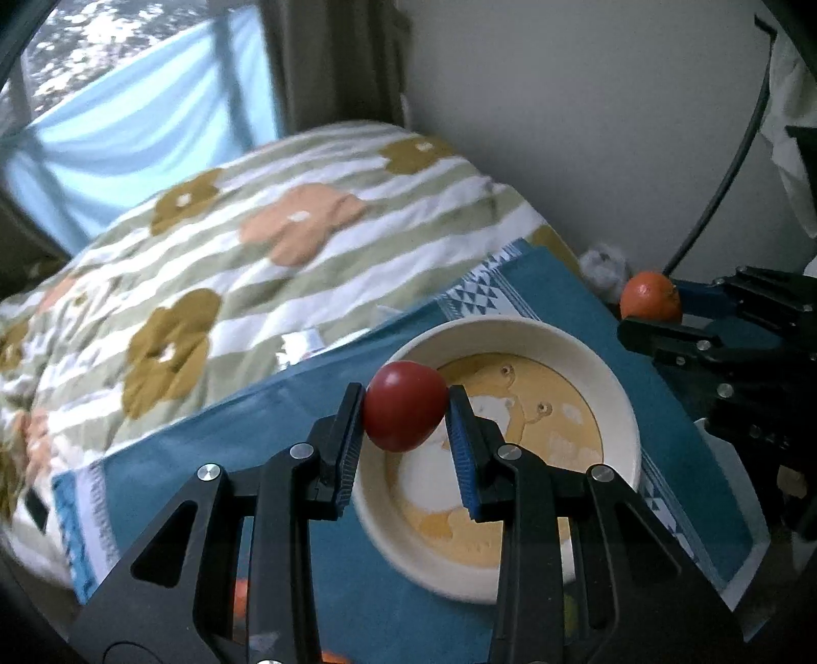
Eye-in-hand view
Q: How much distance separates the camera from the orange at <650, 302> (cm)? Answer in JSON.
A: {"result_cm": 11.5}
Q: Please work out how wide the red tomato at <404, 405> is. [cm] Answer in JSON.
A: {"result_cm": 2.8}
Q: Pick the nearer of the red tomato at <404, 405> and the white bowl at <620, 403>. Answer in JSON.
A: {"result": "red tomato"}
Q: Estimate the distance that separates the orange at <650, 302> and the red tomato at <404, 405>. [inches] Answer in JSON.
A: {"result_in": 4.8}
